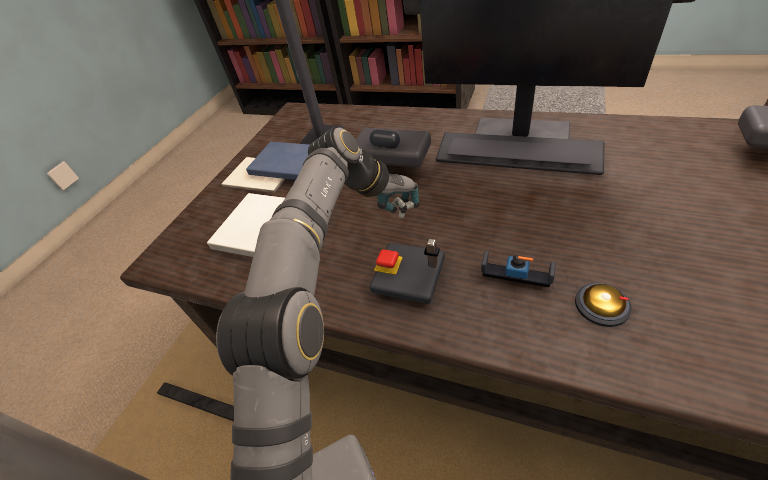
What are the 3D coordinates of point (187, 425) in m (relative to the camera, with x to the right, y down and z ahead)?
(-0.749, 0.707, 1.505)

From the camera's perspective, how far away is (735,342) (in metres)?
0.708

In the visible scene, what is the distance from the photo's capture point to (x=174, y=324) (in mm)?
1873

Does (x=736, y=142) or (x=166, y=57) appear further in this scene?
(x=166, y=57)

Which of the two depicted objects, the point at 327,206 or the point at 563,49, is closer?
the point at 327,206

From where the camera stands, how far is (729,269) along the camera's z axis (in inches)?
31.91

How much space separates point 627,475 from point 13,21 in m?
3.375

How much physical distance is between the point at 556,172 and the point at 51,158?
273.9 centimetres

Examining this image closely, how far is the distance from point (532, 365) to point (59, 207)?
2.830m

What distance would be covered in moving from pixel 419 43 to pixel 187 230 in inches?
80.36

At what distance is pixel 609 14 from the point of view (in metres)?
0.877

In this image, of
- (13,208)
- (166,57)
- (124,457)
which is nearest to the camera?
(124,457)

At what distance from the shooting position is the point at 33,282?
7.294 ft

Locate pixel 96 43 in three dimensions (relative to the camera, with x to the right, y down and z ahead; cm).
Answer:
(-179.1, -122.4, 246.0)

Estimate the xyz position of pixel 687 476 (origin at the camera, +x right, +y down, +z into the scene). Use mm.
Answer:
(905, 705, 1178)

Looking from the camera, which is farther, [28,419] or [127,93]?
[127,93]

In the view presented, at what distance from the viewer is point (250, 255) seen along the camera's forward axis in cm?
102.9

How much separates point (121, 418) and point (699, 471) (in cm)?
192.5

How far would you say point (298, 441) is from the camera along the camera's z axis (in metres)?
0.374

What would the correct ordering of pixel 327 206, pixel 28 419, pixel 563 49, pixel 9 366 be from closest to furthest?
pixel 327 206
pixel 563 49
pixel 28 419
pixel 9 366

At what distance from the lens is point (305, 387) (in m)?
0.396

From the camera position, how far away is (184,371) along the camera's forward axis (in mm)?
1669

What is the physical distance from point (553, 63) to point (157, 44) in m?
2.932
